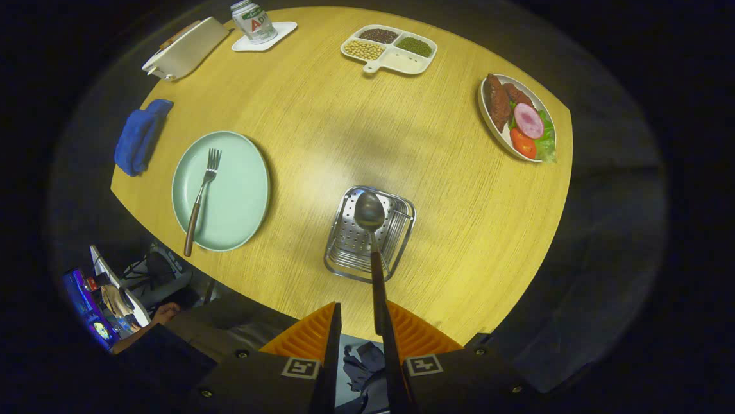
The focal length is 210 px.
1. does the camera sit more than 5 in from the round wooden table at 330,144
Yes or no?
Yes.
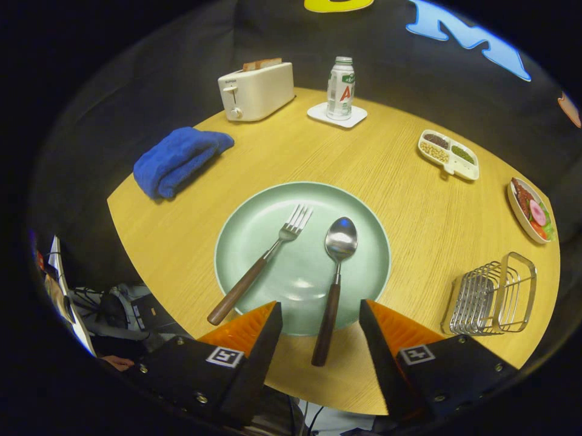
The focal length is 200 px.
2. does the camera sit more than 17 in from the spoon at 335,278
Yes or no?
No.
